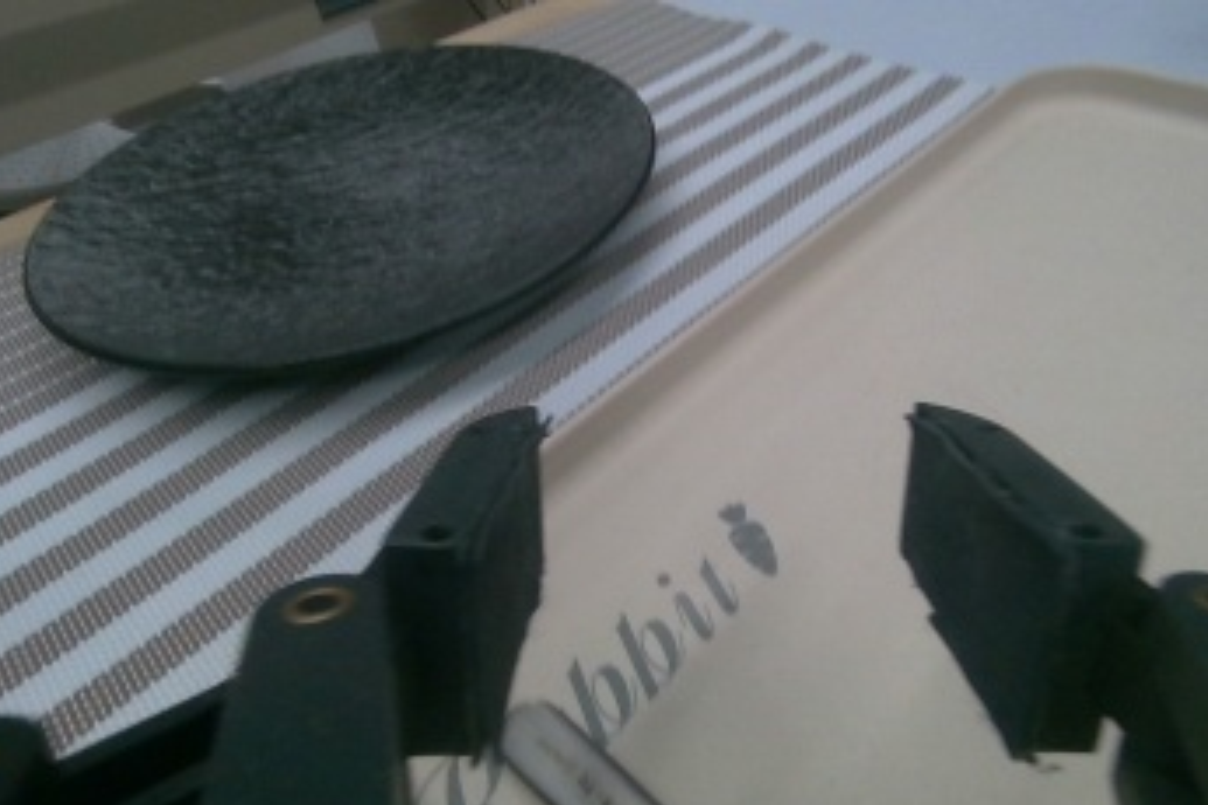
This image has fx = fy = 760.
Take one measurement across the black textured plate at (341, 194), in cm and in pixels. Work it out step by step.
Actual size ≈ 20.0 cm
Edge pixels: (35, 313), (646, 109)
Apparent size = sqrt((646 - 35)^2 + (313 - 109)^2) = 644 px
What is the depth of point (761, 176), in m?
0.279
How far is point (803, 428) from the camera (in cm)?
18.9
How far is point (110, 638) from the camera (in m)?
0.165
